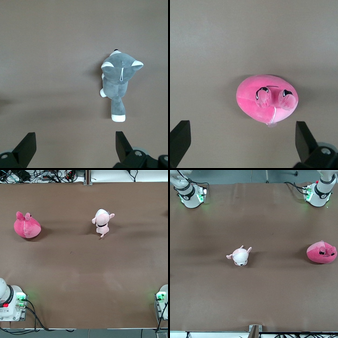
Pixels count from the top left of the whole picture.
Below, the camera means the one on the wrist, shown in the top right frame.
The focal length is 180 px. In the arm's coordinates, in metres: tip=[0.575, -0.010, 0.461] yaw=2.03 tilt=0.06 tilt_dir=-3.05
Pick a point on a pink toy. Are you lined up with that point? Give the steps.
Pink toy: pixel (267, 98)
Spot straight below the gripper: (248, 80)
Offset right in the picture: about 0.048 m
Offset up in the picture: about -0.032 m
Picture right, in the arm's axes = (cos(yaw), sin(yaw)) = (cos(2.03), sin(2.03)) = (-0.443, 0.896)
Picture up, in the arm's axes = (-sin(yaw), cos(yaw)) = (-0.896, -0.443)
Move = offset right * picture right + offset up * picture up = 0.048 * (-0.443, 0.896) + (-0.032) * (-0.896, -0.443) = (0.007, 0.057) m
Goal = tip + move = (0.575, -0.010) + (0.007, 0.057) = (0.582, 0.047) m
Distance to move = sqrt(0.007^2 + 0.057^2) = 0.057 m
Lined up (within 0.02 m)? 0.057 >= 0.02, so no
